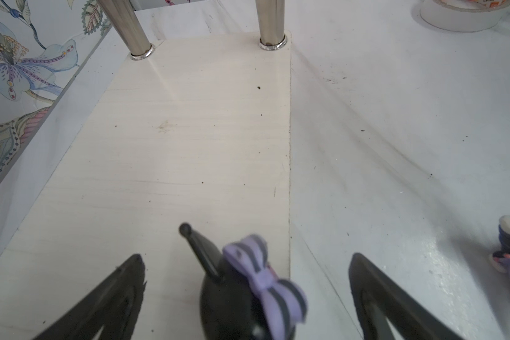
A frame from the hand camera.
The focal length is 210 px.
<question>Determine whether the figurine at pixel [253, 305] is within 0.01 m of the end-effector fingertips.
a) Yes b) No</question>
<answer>b) No</answer>
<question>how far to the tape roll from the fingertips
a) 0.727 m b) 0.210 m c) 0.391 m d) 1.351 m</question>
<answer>c) 0.391 m</answer>
